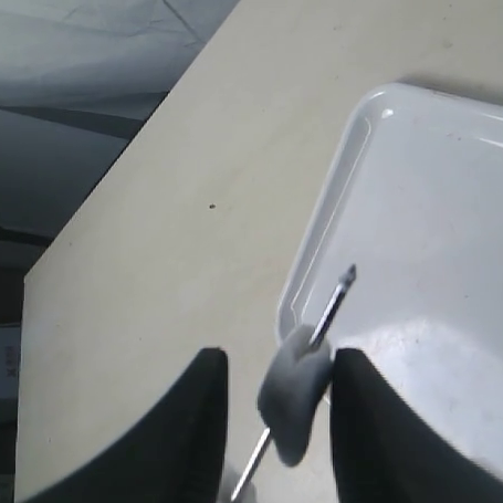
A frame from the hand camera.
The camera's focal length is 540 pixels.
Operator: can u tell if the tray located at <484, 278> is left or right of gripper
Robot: Right
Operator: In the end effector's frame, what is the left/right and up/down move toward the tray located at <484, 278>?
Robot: Right 10.3 cm, then down 4.0 cm
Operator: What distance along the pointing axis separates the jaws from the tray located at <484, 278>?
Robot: 14.7 cm
